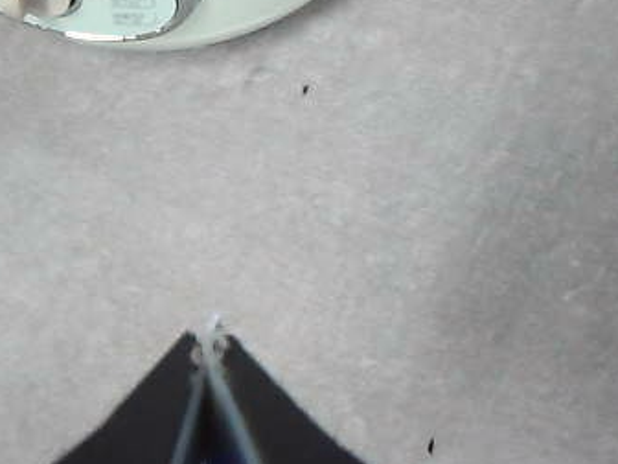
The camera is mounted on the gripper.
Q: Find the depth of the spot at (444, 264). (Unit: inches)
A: Depth: 14.7 inches.
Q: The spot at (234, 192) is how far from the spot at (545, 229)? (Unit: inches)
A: Straight line: 5.5 inches.
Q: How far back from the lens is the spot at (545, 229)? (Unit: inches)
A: Estimated at 15.1 inches.
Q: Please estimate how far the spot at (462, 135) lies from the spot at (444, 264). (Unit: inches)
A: Straight line: 2.4 inches.
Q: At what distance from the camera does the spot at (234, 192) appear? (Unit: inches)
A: About 14.8 inches from the camera.
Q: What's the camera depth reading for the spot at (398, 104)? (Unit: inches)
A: 15.5 inches or so.
